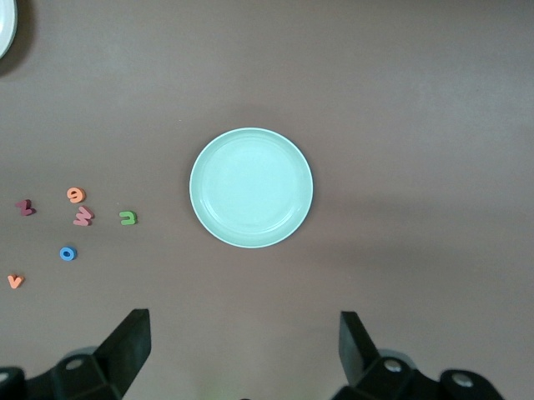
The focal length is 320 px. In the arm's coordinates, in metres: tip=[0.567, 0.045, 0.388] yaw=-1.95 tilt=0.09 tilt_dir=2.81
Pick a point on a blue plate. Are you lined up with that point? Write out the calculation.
Blue plate: pixel (251, 183)
Spot straight below the gripper: (259, 188)
Error right in the picture ~ -0.013 m
Error up in the picture ~ 0.009 m
Picture right, in the arm's axes = (cos(yaw), sin(yaw)) = (cos(-1.95), sin(-1.95)) = (-0.370, -0.929)
Picture up, in the arm's axes = (-sin(yaw), cos(yaw)) = (0.929, -0.370)
Move = error right * picture right + error up * picture up = -0.013 * (-0.370, -0.929) + 0.009 * (0.929, -0.370) = (0.013, 0.009) m
Target = tip + move = (0.567, 0.045) + (0.013, 0.009) = (0.580, 0.054) m
Distance to move = sqrt(0.013**2 + 0.009**2) = 0.016 m
Lined up (within 0.02 m)? 0.016 < 0.02, so yes
